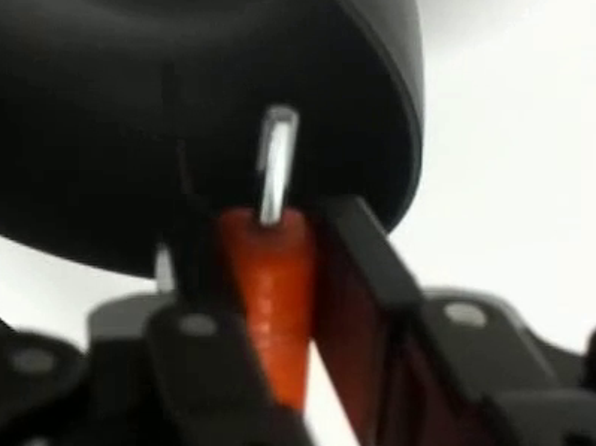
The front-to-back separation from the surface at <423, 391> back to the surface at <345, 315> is 1.1 inches.
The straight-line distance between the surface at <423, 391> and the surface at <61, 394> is 1.6 inches.
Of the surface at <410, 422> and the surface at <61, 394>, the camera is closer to the surface at <61, 394>.
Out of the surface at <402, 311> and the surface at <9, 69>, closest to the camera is the surface at <402, 311>.
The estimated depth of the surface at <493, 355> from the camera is 4.8 inches.
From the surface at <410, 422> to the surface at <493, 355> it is 0.6 inches.
